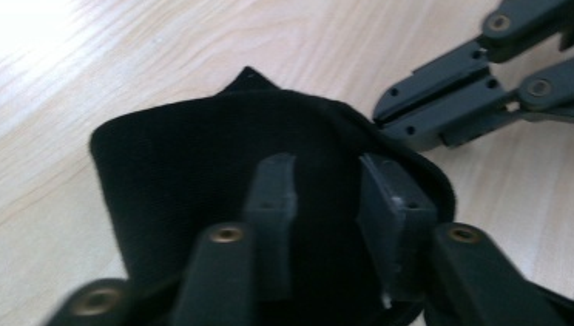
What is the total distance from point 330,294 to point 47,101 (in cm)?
12.5

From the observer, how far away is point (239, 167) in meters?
0.097

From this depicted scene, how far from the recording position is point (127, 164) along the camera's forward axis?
9.7 cm

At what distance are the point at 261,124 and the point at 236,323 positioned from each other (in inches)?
2.48

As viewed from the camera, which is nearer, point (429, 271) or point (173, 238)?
point (429, 271)

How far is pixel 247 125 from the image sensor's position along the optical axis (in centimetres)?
10.0

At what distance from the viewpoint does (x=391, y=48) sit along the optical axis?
154mm

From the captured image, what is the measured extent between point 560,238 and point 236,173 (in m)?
0.124

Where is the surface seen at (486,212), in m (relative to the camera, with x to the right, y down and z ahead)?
(0.076, 0.019, 0.126)

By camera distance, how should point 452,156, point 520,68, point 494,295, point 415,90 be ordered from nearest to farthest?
point 494,295 → point 415,90 → point 452,156 → point 520,68

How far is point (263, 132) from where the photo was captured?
0.327 ft

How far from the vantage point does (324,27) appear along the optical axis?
0.155m

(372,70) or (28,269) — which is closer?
(28,269)

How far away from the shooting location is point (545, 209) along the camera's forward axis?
0.422 ft

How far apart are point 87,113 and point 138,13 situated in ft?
0.174

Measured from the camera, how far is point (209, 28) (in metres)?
0.149

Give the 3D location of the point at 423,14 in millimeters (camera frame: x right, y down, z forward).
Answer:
(68, -74, 165)
